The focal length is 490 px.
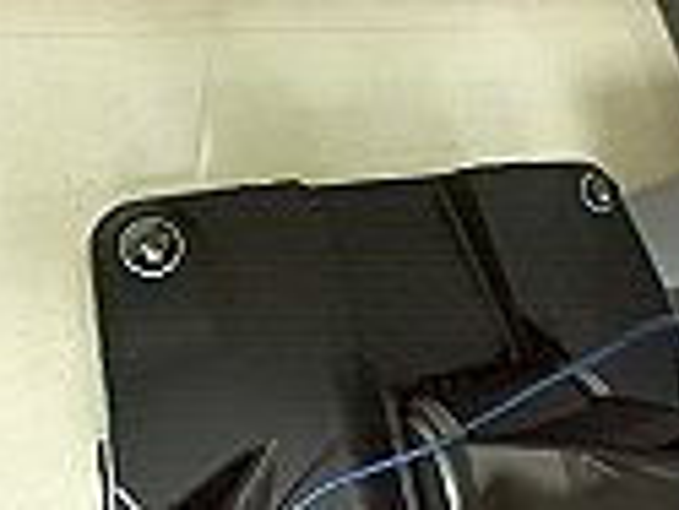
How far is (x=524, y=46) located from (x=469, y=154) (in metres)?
0.32

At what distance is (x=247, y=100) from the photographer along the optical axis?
2.753 feet

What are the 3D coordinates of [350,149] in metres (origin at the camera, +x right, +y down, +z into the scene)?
(0.019, -0.190, 0.882)

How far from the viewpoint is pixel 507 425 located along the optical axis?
377 mm

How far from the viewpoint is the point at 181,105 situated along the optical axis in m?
0.80

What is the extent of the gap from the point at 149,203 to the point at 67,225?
1.048ft

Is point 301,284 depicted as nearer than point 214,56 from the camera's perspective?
Yes

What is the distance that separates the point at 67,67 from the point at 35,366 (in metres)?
0.45

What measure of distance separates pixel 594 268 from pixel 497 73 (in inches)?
23.27

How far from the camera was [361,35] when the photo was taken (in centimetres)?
94.4

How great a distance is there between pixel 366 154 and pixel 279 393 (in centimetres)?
55.4

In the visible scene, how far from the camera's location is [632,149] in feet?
3.63

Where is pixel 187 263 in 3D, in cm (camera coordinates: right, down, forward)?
(-14.1, 0.8, 45.9)

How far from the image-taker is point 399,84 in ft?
3.11

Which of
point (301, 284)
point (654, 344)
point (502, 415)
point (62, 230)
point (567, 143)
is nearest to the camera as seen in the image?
point (502, 415)

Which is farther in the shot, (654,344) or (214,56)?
(214,56)

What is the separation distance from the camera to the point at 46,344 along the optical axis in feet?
2.16

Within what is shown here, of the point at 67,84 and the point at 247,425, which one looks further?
the point at 67,84

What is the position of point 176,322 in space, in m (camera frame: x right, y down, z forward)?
(-0.146, 0.061, 0.443)

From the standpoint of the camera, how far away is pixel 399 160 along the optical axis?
909mm

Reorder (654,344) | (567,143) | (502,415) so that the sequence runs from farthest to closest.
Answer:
(567,143), (654,344), (502,415)

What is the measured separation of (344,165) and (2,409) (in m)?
0.61

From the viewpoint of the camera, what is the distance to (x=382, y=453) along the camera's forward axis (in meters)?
0.42
